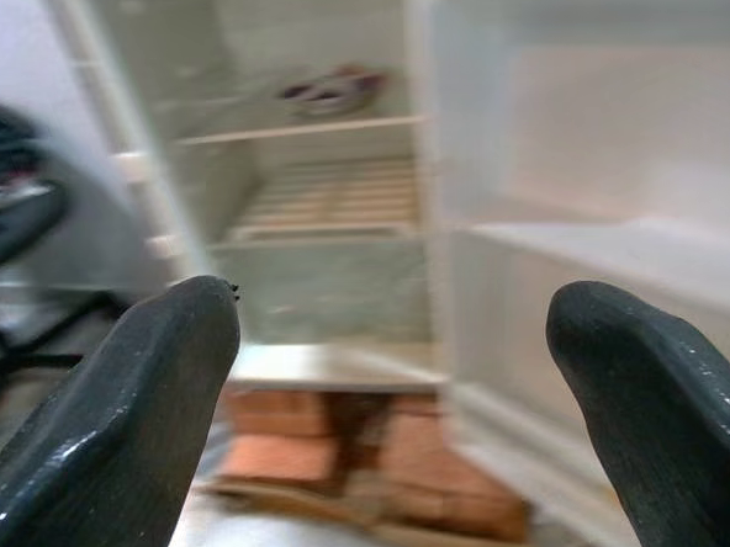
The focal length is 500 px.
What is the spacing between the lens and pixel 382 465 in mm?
805

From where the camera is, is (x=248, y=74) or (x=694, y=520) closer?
(x=694, y=520)

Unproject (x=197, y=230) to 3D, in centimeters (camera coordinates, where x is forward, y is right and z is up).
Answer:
(80.5, -26.6, 6.8)

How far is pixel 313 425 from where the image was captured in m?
0.949

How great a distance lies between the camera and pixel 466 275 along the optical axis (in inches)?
20.26

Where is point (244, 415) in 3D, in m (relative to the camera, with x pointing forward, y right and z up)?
(0.963, -0.230, -0.272)

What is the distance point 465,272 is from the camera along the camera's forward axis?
0.513 metres

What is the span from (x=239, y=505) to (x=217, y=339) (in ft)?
3.193

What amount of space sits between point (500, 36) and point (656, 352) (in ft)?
1.259

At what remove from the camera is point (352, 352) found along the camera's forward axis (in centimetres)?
89.8

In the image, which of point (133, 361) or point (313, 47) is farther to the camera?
point (313, 47)

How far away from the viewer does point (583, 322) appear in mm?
88

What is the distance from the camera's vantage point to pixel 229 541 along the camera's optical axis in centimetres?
89.2

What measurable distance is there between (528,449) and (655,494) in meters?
0.549

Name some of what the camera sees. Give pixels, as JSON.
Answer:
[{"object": "slatted wire shelf", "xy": [326, 200]}]

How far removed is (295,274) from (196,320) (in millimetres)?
777

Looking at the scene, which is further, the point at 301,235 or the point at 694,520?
the point at 301,235

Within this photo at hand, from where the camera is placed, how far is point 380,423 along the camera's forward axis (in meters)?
1.039
